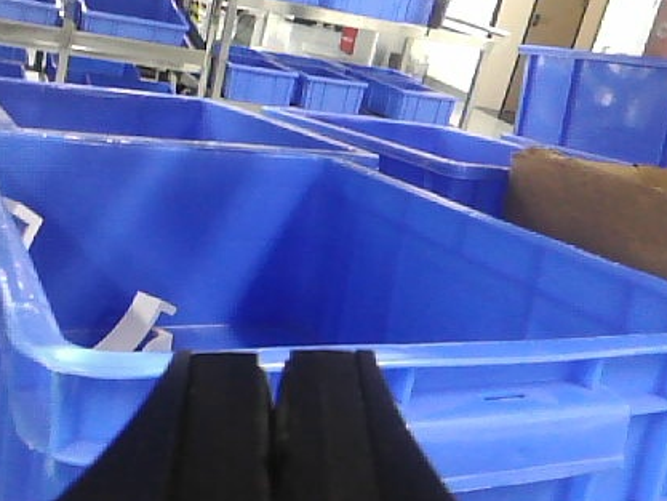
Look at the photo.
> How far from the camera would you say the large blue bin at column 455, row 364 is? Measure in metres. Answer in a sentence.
Along the camera's viewing axis, the large blue bin at column 455, row 364 is 0.272 m out.
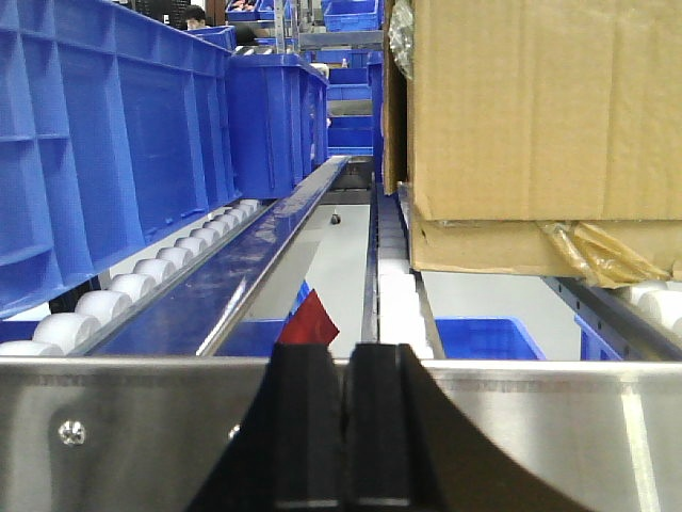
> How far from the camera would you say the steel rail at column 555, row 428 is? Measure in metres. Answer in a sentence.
Along the camera's viewing axis, the steel rail at column 555, row 428 is 0.161 m out.
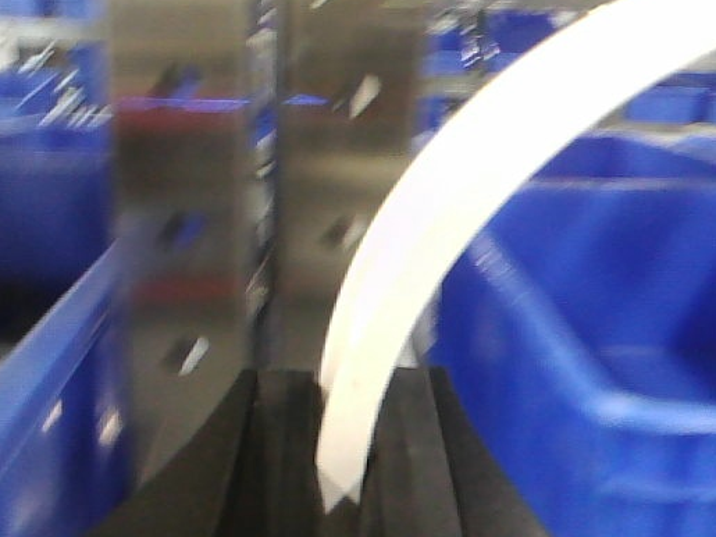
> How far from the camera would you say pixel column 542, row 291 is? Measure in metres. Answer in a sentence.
Along the camera's viewing axis, pixel column 542, row 291 is 0.666 m out.
